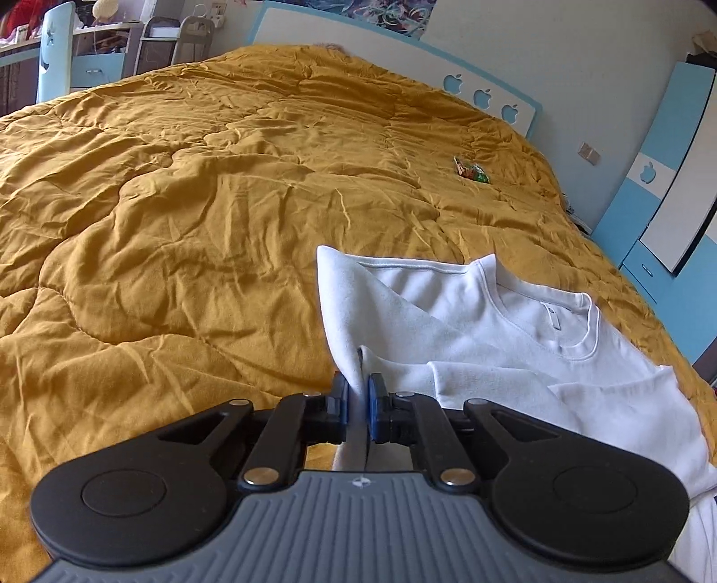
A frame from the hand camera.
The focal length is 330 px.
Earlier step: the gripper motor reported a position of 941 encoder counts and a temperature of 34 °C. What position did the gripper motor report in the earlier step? 941 encoder counts
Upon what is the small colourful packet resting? On the quilt
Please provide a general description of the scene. A dark two-fingered gripper is positioned at a white shirt that lies on a bed covered with a mustard quilt. Behind it are a white headboard with blue trim and apple-shaped decorations, and a blue and white cabinet to the right. A small colourful packet also lies on the bed.
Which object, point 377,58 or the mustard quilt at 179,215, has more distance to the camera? point 377,58
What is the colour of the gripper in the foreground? The gripper is black or dark grey.
